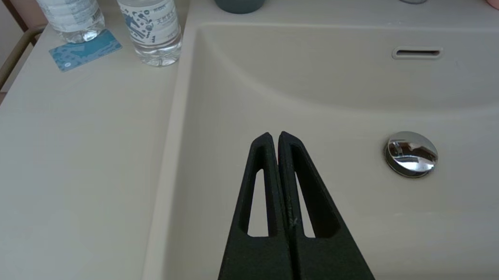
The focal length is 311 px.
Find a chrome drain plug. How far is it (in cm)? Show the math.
Location: (411, 154)
Endpoints: (386, 141), (433, 168)
Size in the image = √((433 - 386)² + (168 - 141)²) = 54 px
Actual size ≈ 6.9 cm
Depth = focal length · actual size / size in the image = 311 · 6.9 / 54 = 39.7 cm
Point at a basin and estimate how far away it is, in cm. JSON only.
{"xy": [323, 99], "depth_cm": 45.9}
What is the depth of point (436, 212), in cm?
38.1
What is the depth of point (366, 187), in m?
0.403
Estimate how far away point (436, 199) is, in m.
0.390
